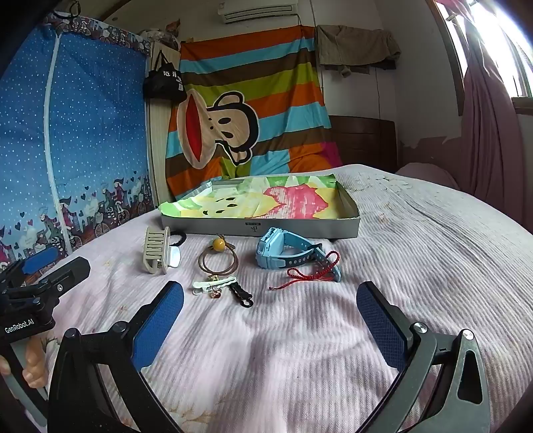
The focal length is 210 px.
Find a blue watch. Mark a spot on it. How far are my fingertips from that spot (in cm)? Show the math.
Where the fingertips would meet: pixel (269, 281), depth ≈ 12.9 cm
Blue watch: pixel (269, 254), depth ≈ 24.7 cm
Forward = object depth − fingertip depth = 24.7 − 12.9 = 11.8 cm
Right of the fingertips ≈ 0.1 cm
Down from the fingertips ≈ 0.0 cm
Distance = √(forward² + right² + down²) = √(11.8² + 0.1² + 0.0²) = 11.8 cm
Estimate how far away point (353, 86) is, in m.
1.403
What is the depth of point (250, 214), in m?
0.405
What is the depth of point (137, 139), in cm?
99.3
